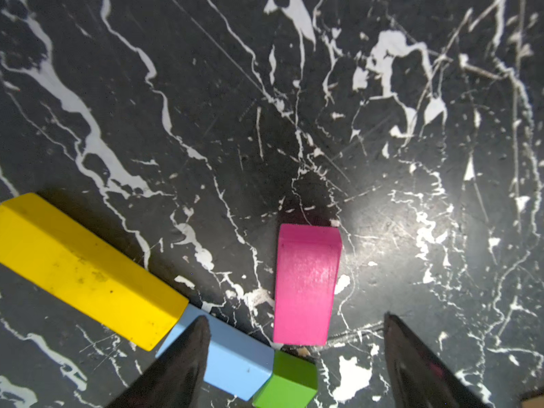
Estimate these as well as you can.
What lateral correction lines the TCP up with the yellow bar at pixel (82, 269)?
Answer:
10.2 centimetres left, more or less.
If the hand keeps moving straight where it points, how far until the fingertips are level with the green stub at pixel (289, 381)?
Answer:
Approximately 1.1 centimetres.
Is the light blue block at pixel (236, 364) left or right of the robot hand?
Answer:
Left, I think.
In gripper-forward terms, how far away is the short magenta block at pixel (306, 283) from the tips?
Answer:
That'd be 1.4 centimetres.
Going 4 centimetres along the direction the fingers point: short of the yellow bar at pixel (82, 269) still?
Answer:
no
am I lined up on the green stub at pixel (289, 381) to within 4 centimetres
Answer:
no
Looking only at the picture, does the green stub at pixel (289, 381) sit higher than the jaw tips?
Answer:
No.
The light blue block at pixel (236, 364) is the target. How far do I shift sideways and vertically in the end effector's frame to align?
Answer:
Shift 3.4 centimetres left and 4.6 centimetres down.
